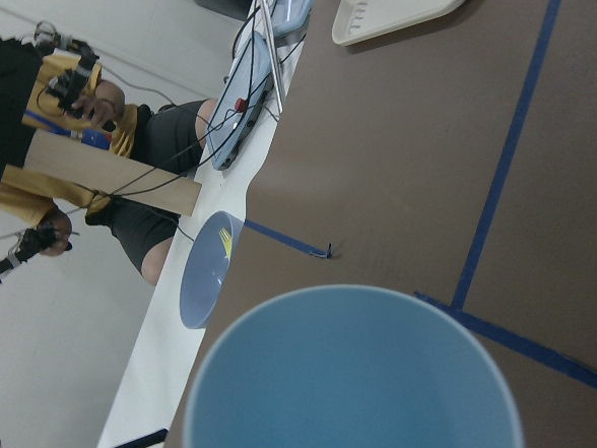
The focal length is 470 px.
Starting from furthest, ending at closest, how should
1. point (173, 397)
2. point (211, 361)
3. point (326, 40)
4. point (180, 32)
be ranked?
point (180, 32) > point (173, 397) > point (326, 40) > point (211, 361)

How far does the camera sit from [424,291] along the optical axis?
348 millimetres

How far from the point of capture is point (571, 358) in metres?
0.247

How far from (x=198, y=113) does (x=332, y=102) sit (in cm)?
88.6

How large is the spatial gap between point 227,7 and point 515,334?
155.7 cm

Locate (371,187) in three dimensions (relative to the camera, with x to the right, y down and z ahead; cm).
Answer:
(6.8, -3.4, 44.0)

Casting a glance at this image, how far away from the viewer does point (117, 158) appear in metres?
1.141

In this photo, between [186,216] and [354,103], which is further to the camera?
[186,216]

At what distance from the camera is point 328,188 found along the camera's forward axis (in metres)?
0.504

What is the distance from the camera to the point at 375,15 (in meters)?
0.517

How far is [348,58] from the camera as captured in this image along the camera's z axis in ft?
1.793

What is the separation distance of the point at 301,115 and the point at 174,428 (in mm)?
462

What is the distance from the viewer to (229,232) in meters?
0.822

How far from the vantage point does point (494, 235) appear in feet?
1.016

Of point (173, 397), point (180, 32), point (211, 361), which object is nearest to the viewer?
point (211, 361)

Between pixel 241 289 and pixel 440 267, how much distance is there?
32.8 cm

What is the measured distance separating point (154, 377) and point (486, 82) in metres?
0.977

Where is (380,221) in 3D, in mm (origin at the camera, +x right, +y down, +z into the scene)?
(72, -2, 415)

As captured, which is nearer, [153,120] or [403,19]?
[403,19]

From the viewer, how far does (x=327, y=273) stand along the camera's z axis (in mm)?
460

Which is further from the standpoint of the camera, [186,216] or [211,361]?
[186,216]

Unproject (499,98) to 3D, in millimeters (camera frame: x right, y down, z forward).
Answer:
(146, -92, 340)

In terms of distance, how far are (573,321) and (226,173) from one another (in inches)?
35.76
